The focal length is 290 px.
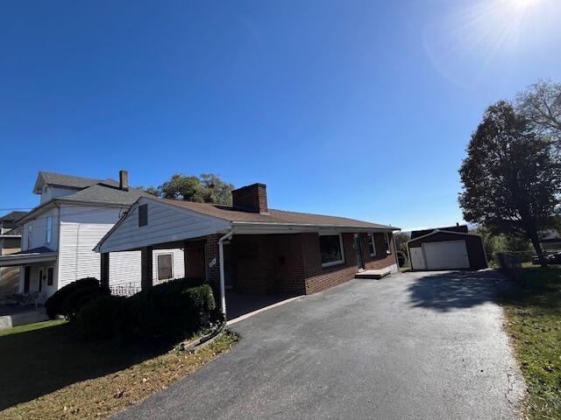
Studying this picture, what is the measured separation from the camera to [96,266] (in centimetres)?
1758

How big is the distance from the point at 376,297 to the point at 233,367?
240 inches

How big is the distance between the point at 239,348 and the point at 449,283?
9972 mm

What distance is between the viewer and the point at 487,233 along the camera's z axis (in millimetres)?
25391

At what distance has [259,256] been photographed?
11.3 meters

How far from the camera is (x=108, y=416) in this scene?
12.8 ft

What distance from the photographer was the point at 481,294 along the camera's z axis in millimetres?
9430

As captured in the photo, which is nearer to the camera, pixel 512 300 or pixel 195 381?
pixel 195 381

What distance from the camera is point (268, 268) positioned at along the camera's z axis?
11320 mm

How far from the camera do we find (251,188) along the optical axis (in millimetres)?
12227

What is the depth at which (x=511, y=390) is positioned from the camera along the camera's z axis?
353cm

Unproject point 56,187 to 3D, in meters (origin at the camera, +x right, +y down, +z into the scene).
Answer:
(-15.62, -1.56, 20.11)

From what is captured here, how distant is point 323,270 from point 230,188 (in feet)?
99.5

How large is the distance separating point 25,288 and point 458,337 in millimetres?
26581

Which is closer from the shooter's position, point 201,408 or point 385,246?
point 201,408

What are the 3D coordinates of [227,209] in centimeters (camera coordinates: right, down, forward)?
(-201, -2, 1091)

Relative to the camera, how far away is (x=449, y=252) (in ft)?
82.7

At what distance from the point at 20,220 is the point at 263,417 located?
2532 centimetres

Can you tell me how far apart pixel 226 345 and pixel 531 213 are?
23.9 metres

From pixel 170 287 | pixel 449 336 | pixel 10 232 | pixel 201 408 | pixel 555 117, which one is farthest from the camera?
pixel 10 232

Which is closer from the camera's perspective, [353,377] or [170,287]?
[353,377]

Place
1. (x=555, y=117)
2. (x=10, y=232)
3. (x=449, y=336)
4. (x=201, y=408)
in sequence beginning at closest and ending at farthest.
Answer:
(x=201, y=408)
(x=449, y=336)
(x=555, y=117)
(x=10, y=232)

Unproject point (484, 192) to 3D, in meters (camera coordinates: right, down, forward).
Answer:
(15.67, -1.31, 22.17)
